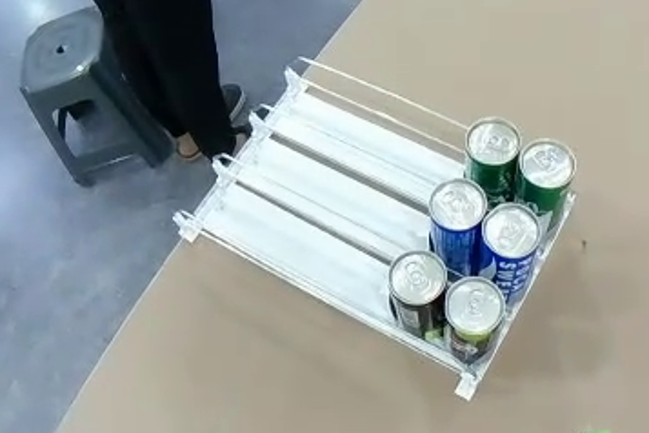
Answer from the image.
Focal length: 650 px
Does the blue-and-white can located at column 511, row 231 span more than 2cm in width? yes
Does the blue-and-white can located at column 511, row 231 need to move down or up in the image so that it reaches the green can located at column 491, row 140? up
